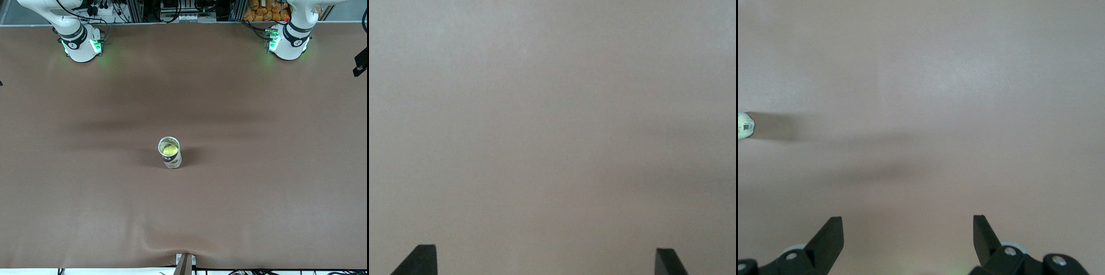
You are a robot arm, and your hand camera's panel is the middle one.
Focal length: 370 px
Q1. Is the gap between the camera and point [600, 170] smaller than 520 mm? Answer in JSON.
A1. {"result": false}

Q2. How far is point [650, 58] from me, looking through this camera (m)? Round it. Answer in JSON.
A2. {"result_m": 0.62}

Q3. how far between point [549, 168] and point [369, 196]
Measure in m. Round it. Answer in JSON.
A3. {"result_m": 0.34}

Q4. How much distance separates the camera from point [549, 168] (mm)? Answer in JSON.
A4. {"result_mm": 667}

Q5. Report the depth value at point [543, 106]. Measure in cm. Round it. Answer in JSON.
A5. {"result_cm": 65}

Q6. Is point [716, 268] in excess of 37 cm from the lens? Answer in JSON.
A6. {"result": true}

